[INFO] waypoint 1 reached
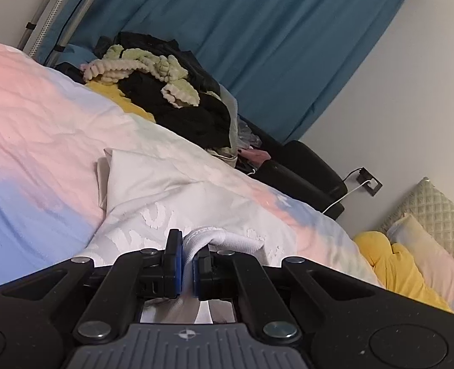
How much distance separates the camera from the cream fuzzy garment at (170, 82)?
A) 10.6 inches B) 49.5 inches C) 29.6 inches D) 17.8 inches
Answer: B
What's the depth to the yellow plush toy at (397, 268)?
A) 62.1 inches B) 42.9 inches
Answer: B
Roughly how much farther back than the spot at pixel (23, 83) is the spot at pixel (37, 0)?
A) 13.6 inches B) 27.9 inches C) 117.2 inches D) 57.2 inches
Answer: B
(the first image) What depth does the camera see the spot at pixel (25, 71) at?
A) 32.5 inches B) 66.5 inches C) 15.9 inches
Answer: C
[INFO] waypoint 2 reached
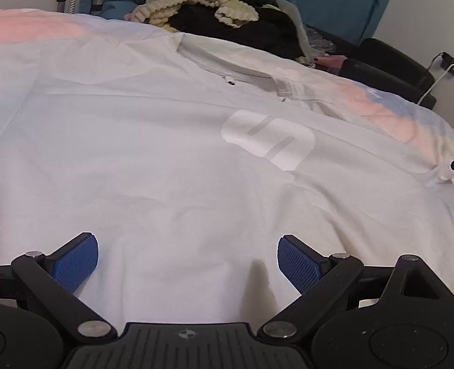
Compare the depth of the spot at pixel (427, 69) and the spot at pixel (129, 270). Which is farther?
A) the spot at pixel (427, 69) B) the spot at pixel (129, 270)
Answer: A
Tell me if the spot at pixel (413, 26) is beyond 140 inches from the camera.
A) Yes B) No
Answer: B
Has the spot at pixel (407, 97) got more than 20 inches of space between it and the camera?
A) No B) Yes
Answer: B
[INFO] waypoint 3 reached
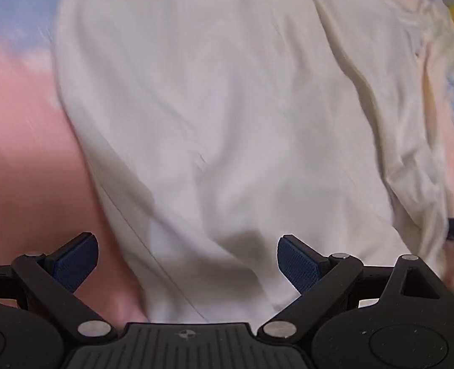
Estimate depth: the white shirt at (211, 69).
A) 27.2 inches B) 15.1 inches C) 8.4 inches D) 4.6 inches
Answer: C
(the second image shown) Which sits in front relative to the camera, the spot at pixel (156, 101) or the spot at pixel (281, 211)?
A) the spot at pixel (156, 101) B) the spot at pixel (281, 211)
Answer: B
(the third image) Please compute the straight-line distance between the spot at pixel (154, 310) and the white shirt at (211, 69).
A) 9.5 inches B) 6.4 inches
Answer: B
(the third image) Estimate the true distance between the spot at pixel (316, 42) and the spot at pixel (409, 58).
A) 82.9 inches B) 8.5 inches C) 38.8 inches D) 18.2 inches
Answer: B
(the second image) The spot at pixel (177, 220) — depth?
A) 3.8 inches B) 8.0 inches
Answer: B
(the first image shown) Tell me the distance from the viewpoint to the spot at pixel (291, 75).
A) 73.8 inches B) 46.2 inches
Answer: A
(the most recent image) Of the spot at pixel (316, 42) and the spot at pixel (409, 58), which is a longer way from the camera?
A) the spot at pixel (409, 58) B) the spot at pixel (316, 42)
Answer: A
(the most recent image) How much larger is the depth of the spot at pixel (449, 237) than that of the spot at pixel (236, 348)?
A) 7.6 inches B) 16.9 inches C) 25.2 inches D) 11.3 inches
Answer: D
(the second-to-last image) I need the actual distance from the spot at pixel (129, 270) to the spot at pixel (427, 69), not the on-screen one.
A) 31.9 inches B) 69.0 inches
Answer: B
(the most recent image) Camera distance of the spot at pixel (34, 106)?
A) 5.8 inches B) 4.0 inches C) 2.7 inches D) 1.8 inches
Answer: A
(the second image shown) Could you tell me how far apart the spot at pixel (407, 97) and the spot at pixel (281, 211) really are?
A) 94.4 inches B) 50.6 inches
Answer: B
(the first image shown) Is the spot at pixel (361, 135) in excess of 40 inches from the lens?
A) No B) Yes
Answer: B
